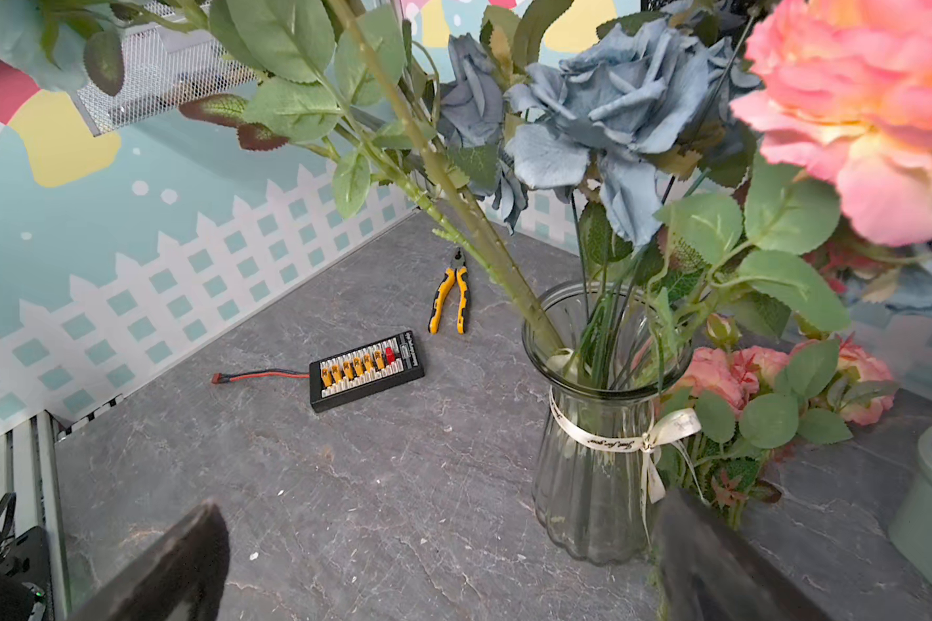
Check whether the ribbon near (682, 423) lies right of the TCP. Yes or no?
Yes.
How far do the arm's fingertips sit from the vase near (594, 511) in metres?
Roughly 0.285 meters.
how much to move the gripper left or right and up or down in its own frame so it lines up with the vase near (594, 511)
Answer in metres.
0.119 meters to the right / 0.200 meters down.
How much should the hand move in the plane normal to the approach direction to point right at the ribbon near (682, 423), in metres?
0.147 meters to the right / 0.098 meters down.
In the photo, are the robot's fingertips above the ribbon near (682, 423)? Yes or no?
No.
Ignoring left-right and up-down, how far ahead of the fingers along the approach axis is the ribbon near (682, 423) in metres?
Roughly 0.141 meters.
